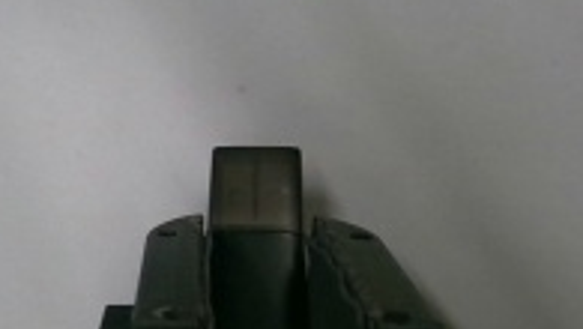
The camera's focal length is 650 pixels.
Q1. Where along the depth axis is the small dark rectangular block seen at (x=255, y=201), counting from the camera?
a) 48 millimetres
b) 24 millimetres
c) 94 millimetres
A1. c

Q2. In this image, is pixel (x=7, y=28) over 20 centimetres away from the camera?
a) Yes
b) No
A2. b

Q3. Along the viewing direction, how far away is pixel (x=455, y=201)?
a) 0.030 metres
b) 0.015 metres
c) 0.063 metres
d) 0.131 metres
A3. d

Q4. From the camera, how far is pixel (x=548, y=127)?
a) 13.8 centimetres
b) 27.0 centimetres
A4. a

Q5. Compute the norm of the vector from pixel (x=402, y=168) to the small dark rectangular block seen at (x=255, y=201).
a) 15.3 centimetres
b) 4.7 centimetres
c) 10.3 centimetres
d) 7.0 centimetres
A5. b

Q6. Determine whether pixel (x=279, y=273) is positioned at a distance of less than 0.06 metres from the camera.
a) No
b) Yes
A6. a

